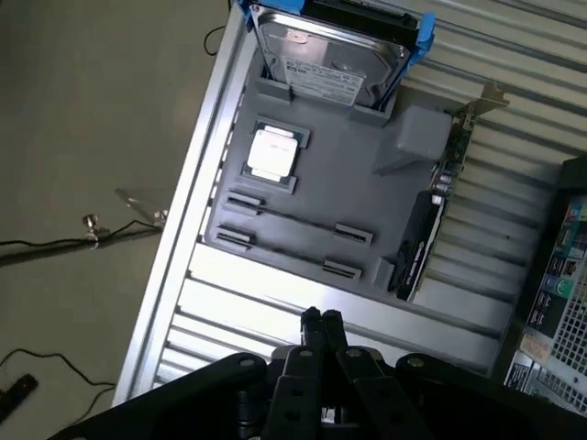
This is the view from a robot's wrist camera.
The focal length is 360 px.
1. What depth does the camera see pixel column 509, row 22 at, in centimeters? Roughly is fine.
35
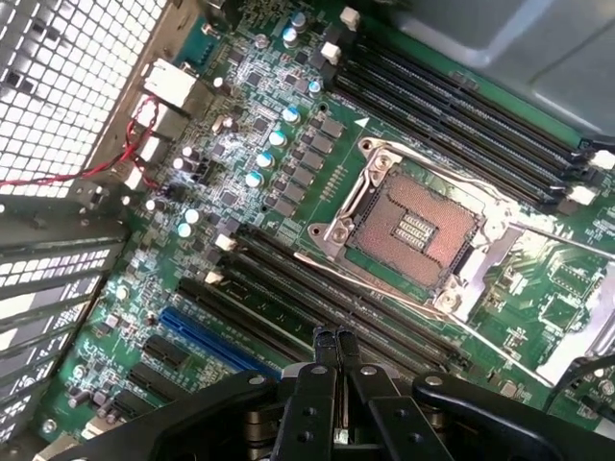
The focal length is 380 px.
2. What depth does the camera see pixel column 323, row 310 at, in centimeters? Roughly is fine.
22
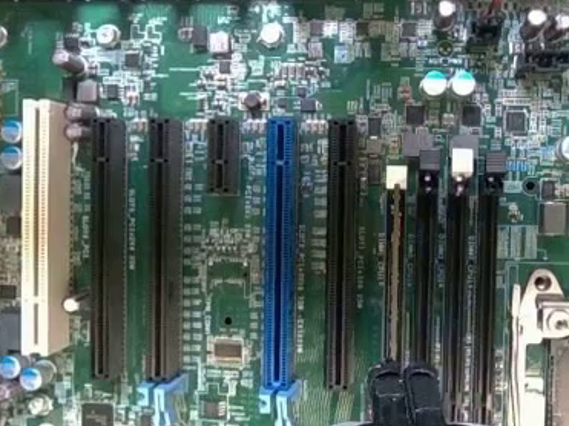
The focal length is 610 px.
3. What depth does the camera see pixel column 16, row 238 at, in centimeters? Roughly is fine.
23
